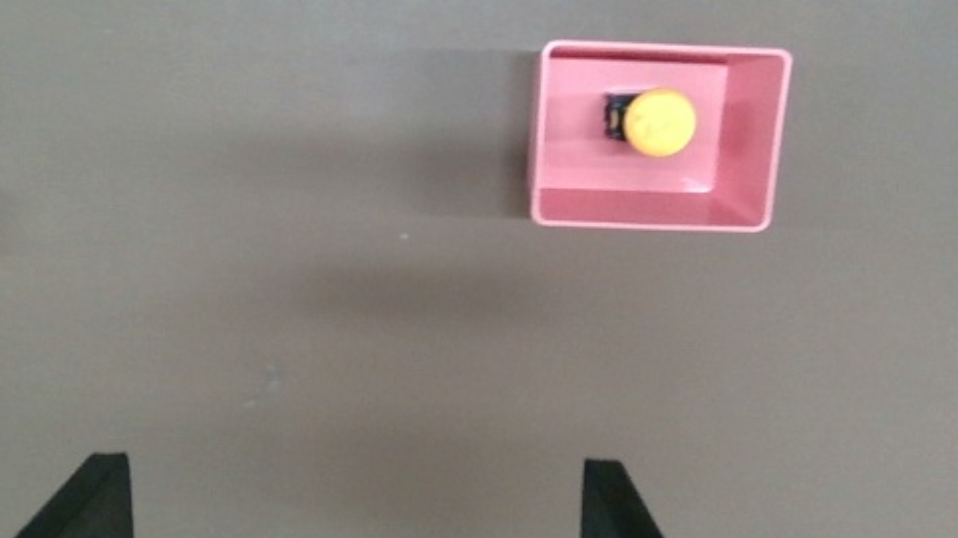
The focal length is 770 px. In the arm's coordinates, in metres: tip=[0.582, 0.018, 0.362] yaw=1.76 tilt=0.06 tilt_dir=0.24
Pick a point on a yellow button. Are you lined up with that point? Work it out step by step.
Yellow button: at (658, 126)
Where the gripper would land: (391, 190)
Offset right in the image: about 0.152 m
Offset up in the image: about 0.050 m
Image right, in the arm's axes = (cos(yaw), sin(yaw)) = (cos(1.76), sin(1.76)) = (-0.188, 0.982)
Image up, in the arm's axes = (-sin(yaw), cos(yaw)) = (-0.982, -0.188)
Move = offset right * image right + offset up * image up = 0.152 * (-0.188, 0.982) + 0.050 * (-0.982, -0.188) = (-0.078, 0.140) m
New position = tip + move = (0.582, 0.018) + (-0.078, 0.140) = (0.504, 0.158) m
Length of the move = sqrt((-0.078)^2 + 0.140^2) = 0.160 m
Lined up (within 0.02 m)? 0.160 >= 0.02, so no
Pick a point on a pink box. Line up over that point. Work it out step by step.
Pink box: at (589, 181)
Where the gripper would land: (391, 190)
Offset right in the image: about 0.134 m
Offset up in the image: about 0.005 m
Image right, in the arm's axes = (cos(yaw), sin(yaw)) = (cos(1.76), sin(1.76)) = (-0.188, 0.982)
Image up, in the arm's axes = (-sin(yaw), cos(yaw)) = (-0.982, -0.188)
Move = offset right * image right + offset up * image up = 0.134 * (-0.188, 0.982) + 0.005 * (-0.982, -0.188) = (-0.030, 0.131) m
New position = tip + move = (0.582, 0.018) + (-0.030, 0.131) = (0.552, 0.149) m
Length of the move = sqrt((-0.030)^2 + 0.131^2) = 0.134 m
Lined up to begin with (within 0.02 m)? 0.134 >= 0.02, so no
